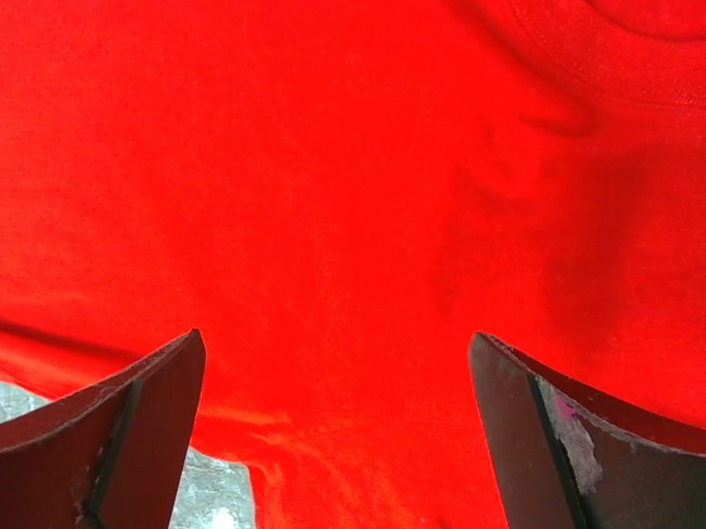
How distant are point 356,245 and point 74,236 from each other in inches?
6.82

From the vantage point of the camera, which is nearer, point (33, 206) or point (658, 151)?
point (658, 151)

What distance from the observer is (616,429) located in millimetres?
77

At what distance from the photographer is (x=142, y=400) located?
0.332ft

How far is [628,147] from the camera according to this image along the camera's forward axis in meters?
0.179

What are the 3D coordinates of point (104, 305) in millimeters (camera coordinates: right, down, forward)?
(-142, 23, 275)

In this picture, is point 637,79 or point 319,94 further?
point 319,94

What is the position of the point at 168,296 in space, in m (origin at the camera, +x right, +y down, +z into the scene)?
(-0.098, 0.017, 0.257)

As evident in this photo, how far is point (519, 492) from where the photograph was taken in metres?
0.110

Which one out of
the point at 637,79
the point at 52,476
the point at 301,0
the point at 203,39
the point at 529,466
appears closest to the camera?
the point at 52,476

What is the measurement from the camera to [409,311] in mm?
210

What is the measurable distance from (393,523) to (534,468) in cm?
15.3

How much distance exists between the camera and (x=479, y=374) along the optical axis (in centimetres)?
14.2

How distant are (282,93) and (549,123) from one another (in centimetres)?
11.2

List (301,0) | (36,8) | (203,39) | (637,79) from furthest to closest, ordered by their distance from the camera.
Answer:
(36,8) > (203,39) > (301,0) > (637,79)

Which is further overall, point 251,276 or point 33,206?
point 33,206

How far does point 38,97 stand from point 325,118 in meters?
0.181

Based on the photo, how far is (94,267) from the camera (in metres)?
0.274

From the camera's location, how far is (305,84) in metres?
0.212

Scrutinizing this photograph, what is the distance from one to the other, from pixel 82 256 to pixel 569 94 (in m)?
0.260

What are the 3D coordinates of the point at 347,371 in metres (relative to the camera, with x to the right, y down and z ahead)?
(-0.002, 0.049, 0.225)

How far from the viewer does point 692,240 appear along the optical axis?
17.6cm

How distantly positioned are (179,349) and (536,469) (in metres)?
0.090
